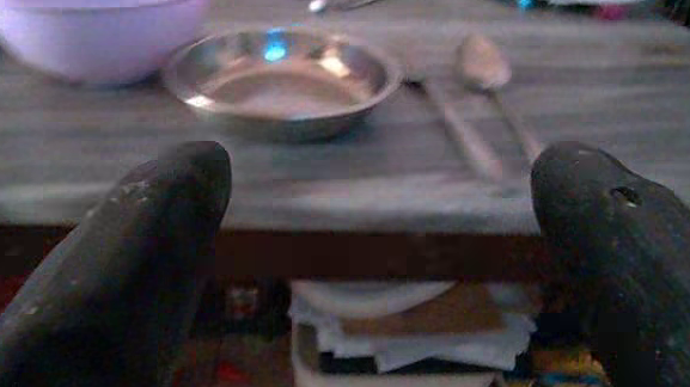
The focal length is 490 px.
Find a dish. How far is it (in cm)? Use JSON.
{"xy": [280, 77], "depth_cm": 34.4}
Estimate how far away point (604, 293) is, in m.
0.075
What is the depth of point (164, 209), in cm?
7.1
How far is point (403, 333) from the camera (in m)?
0.710
